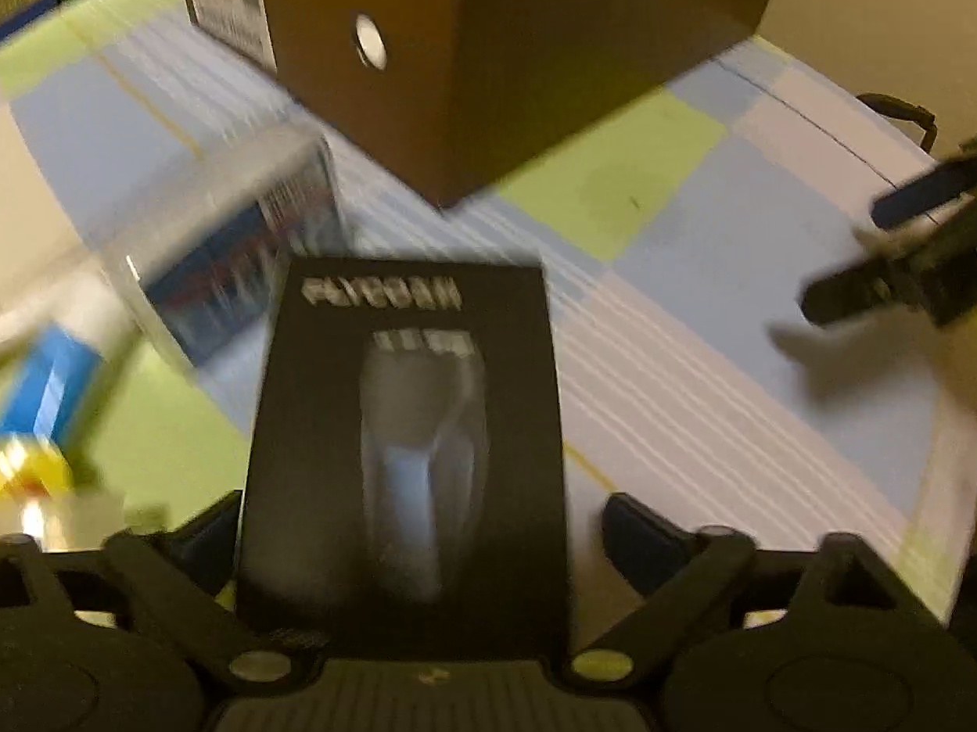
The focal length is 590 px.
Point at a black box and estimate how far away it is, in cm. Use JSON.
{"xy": [404, 520], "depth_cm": 12.4}
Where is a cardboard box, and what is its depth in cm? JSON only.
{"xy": [461, 15], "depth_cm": 15.4}
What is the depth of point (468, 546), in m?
0.122
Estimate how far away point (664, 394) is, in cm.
19.9
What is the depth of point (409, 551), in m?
0.121
